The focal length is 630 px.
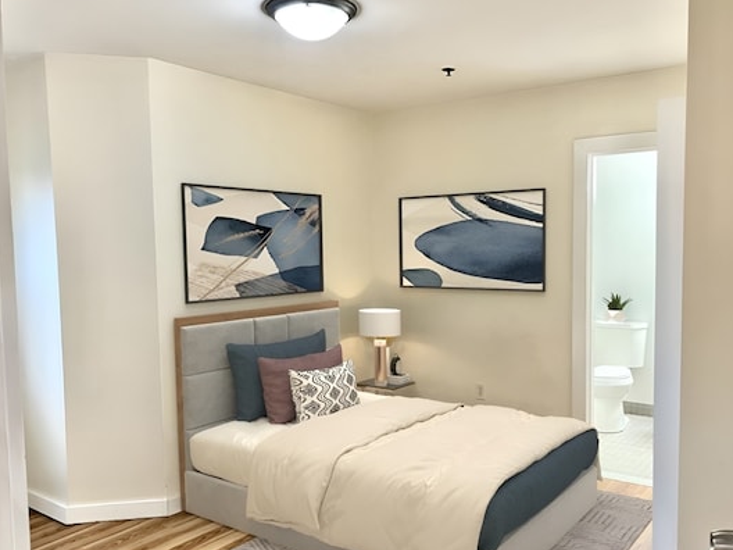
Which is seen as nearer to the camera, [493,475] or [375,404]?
[493,475]

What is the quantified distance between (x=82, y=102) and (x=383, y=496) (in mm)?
2640

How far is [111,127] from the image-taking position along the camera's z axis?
3571 millimetres

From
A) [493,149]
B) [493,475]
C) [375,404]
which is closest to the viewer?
[493,475]

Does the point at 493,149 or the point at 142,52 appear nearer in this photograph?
the point at 142,52

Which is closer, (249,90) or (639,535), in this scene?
(639,535)

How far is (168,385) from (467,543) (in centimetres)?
203

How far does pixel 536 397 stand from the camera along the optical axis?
4.46 metres

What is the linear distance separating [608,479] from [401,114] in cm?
310

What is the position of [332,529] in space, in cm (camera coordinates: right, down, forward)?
(-16, 117, 286)

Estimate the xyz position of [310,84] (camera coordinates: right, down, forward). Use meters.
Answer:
(-0.37, -1.25, 4.20)

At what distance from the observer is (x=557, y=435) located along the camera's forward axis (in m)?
3.23

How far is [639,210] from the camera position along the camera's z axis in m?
5.74

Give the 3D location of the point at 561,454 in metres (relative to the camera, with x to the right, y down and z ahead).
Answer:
(0.99, 0.91, 3.12)

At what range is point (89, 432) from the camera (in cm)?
360

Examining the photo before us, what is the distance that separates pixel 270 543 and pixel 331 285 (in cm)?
210

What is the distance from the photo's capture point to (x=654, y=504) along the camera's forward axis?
244 cm

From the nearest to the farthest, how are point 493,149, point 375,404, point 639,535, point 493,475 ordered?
point 493,475 → point 639,535 → point 375,404 → point 493,149

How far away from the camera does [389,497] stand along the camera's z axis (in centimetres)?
269

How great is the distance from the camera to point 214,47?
341cm

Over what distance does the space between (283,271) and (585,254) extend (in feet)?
6.79

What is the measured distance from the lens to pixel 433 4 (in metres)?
2.81

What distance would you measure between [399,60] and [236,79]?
43.0 inches
